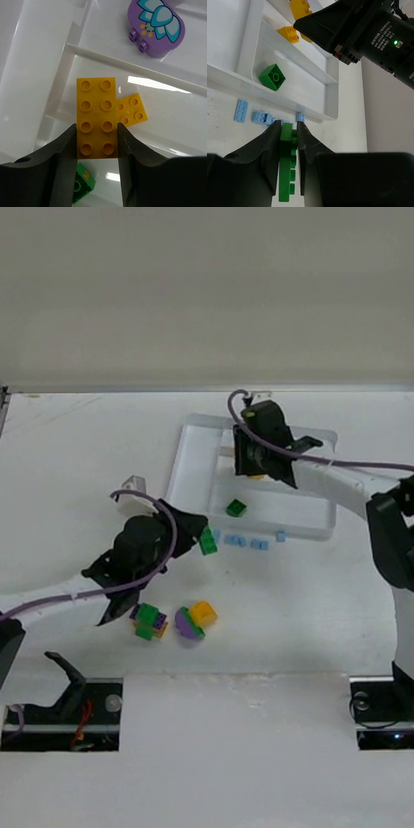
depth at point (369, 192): 3 cm
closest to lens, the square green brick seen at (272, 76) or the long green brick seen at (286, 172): The long green brick
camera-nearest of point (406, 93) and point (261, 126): Point (261, 126)
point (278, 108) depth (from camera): 30 cm
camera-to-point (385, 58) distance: 21 cm
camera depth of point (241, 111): 23 cm
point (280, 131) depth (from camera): 13 cm
